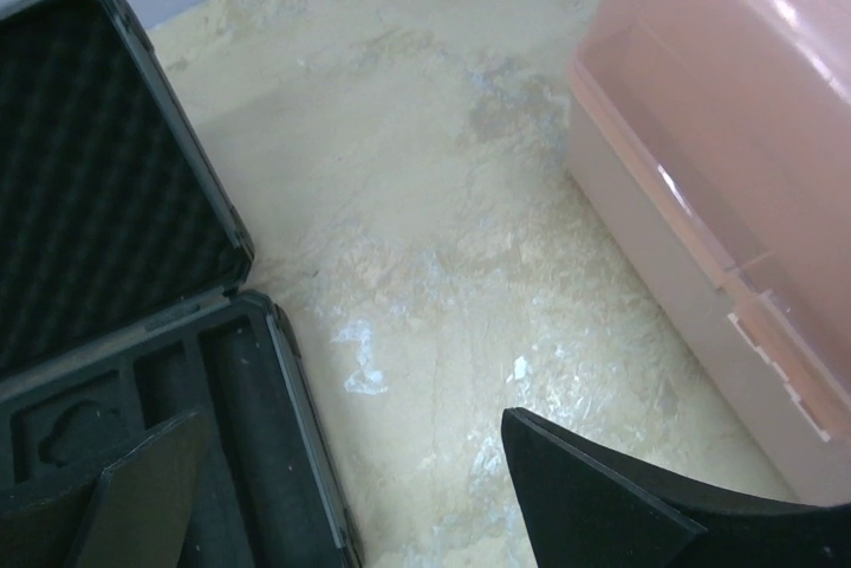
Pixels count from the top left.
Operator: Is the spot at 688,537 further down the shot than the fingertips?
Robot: Yes.
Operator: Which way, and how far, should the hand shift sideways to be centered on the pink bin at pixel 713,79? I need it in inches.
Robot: The lateral move that lines the hand up with the pink bin at pixel 713,79 is 6.3 in to the right.
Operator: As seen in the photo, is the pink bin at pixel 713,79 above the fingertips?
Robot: Yes.
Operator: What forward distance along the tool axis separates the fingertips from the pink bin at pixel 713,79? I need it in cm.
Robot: The forward distance from the fingertips along the gripper's pointing direction to the pink bin at pixel 713,79 is 14.3 cm.
